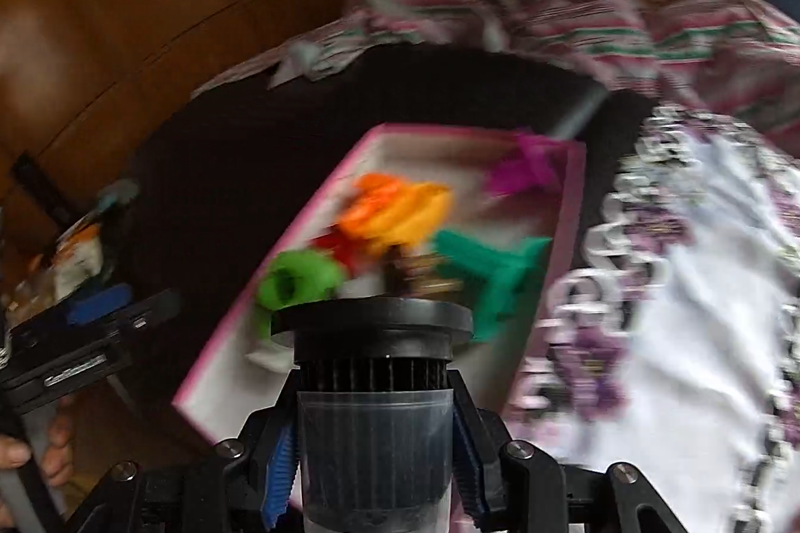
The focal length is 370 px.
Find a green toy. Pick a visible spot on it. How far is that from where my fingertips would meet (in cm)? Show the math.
Where the fingertips would meet: pixel (376, 381), depth ≈ 12.9 cm
Green toy: pixel (503, 270), depth ≈ 18.9 cm
Ahead = object depth − fingertip depth = 18.9 − 12.9 = 6.0 cm
Right of the fingertips ≈ 6.8 cm
Down from the fingertips ≈ -4.1 cm
Straight-line distance = √(ahead² + right² + down²) = √(6.0² + 6.8² + (-4.1)²) = 10.0 cm
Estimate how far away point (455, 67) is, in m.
0.444
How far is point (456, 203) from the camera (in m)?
0.281
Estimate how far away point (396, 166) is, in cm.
32.9
